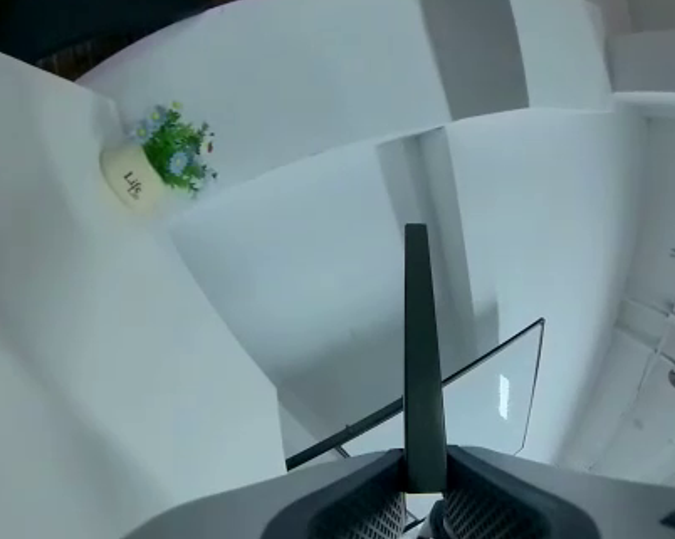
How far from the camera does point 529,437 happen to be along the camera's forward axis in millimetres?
1424

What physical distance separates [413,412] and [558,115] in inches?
45.86

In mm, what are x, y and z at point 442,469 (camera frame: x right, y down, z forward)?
(38, 81, 76)

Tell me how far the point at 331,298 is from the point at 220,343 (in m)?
0.391

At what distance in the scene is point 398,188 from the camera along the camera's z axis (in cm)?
80.4

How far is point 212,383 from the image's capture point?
425 mm

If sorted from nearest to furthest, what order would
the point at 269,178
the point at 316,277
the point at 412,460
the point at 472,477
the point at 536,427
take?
1. the point at 472,477
2. the point at 412,460
3. the point at 269,178
4. the point at 316,277
5. the point at 536,427

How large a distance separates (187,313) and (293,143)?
0.389 m

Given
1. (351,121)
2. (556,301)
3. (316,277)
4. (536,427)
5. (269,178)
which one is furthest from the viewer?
(536,427)

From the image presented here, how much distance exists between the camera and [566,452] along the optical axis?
1.979m

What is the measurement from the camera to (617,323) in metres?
1.245

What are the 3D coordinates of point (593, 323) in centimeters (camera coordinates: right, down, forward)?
(175.4, 29.3, 115.4)

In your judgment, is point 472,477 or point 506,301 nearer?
point 472,477

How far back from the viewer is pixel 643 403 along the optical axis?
0.955 m

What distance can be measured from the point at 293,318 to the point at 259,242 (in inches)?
10.12

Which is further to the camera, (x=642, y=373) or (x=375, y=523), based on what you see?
(x=642, y=373)

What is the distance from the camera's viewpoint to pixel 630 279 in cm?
109.8

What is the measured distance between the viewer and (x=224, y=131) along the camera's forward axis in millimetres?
509

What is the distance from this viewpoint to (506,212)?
74.7cm

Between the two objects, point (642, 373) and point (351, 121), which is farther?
point (642, 373)

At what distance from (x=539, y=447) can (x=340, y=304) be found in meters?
2.746

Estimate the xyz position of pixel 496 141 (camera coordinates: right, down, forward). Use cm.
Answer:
(45.2, -42.2, 66.6)

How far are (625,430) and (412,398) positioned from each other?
11.052 ft
